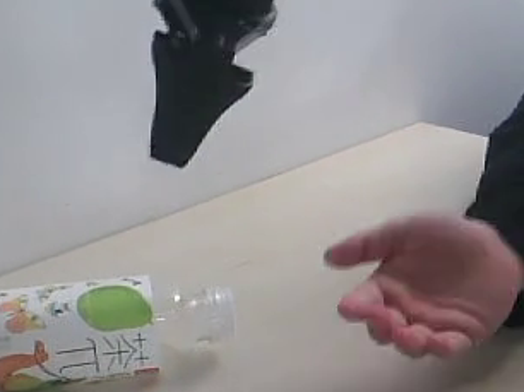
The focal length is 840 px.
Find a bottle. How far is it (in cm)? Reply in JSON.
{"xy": [101, 329], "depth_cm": 56.2}
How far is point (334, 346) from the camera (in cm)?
62.9
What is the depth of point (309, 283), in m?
0.72
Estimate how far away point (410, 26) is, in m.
1.04
